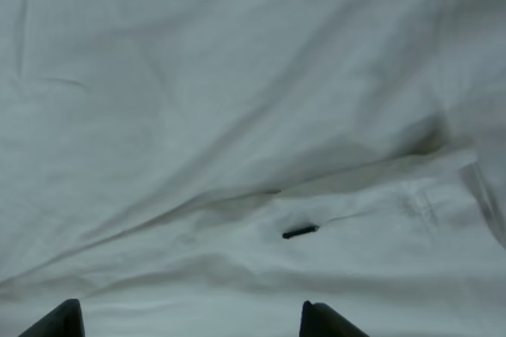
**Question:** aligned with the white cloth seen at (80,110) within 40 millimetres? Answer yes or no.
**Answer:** no

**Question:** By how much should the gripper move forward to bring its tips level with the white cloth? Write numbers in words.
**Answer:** one hundred sixty-one millimetres

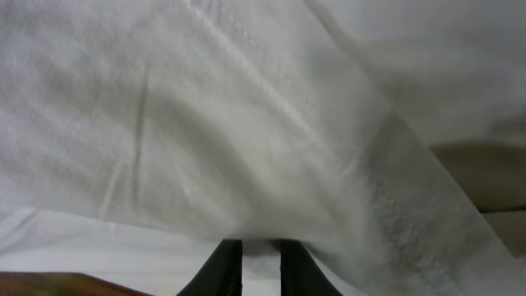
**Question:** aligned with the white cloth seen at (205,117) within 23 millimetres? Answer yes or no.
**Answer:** no

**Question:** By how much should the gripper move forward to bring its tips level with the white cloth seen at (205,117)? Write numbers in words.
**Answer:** six millimetres

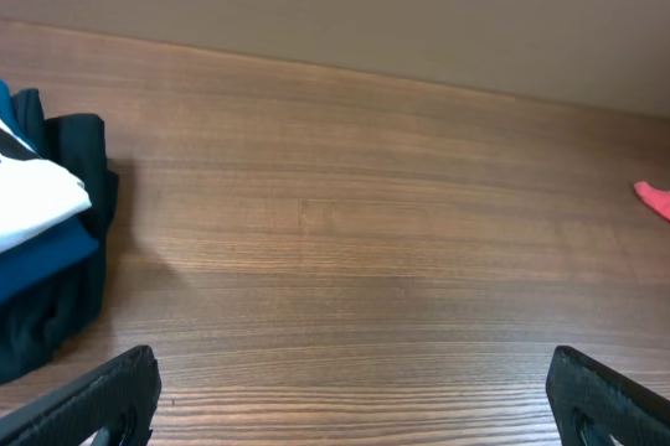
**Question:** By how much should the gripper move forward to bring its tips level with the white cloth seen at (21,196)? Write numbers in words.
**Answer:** one hundred eighty-nine millimetres

